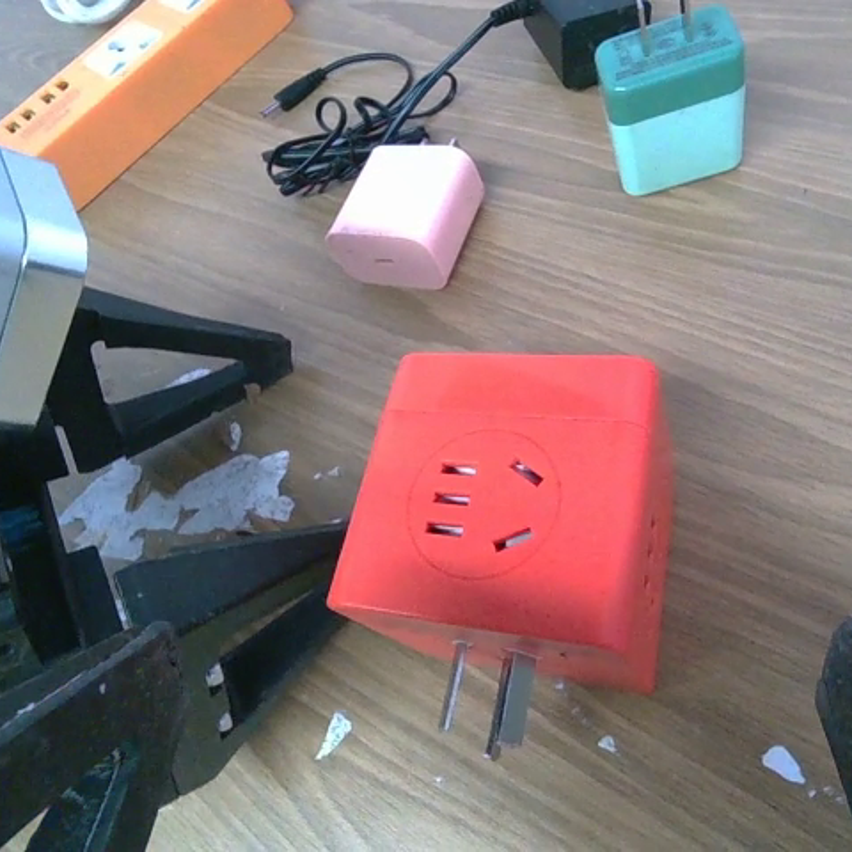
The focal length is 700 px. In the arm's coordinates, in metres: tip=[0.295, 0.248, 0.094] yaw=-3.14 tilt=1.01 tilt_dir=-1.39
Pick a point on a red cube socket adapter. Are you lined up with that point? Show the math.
Red cube socket adapter: at (512, 522)
Where the gripper would land if lowered vertically: (603, 735)
Error right in the image ≈ -0.005 m
Error up in the image ≈ 0.031 m
Image right, in the arm's axes = (cos(yaw), sin(yaw)) = (cos(-3.14), sin(-3.14)) = (-1.000, -0.002)
Image up, in the arm's axes = (-sin(yaw), cos(yaw)) = (0.002, -1.000)
Move = error right × image right + error up × image up = -0.005 × (-1.000, -0.002) + 0.031 × (0.002, -1.000) = (0.005, -0.031) m
Target = tip + move = (0.295, 0.248) + (0.005, -0.031) = (0.300, 0.217) m
Length of the move = √(0.005² + (-0.031)²) = 0.031 m
Lined up (within 0.02 m)? 0.031 ≥ 0.02, so no
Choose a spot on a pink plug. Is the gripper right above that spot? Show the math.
Pink plug: at (402, 226)
Where the gripper would land if lowered vertically: (603, 735)
Error right in the image ≈ -0.049 m
Error up in the image ≈ 0.150 m
Image right, in the arm's axes = (cos(yaw), sin(yaw)) = (cos(-3.14), sin(-3.14)) = (-1.000, -0.002)
Image up, in the arm's axes = (-sin(yaw), cos(yaw)) = (0.002, -1.000)
Move = error right × image right + error up × image up = -0.049 × (-1.000, -0.002) + 0.150 × (0.002, -1.000) = (0.049, -0.150) m
Target = tip + move = (0.295, 0.248) + (0.049, -0.150) = (0.344, 0.098) m
Length of the move = √(0.049² + (-0.150)²) = 0.158 m
Lined up (within 0.02 m)? 0.158 ≥ 0.02, so no
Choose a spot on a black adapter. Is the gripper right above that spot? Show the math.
Black adapter: at (567, 31)
Where the gripper would land if lowered vertically: (603, 735)
Error right in the image ≈ 0.010 m (as if seen from straight overhead; perspective puts the point's pixel left of the landing spot)
Error up in the image ≈ 0.228 m
Image right, in the arm's axes = (cos(yaw), sin(yaw)) = (cos(-3.14), sin(-3.14)) = (-1.000, -0.002)
Image up, in the arm's axes = (-sin(yaw), cos(yaw)) = (0.002, -1.000)
Move = error right × image right + error up × image up = 0.010 × (-1.000, -0.002) + 0.228 × (0.002, -1.000) = (-0.010, -0.228) m
Target = tip + move = (0.295, 0.248) + (-0.010, -0.228) = (0.285, 0.020) m
Length of the move = √((-0.010)² + (-0.228)²) = 0.228 m
Lined up (within 0.02 m)? 0.228 ≥ 0.02, so no
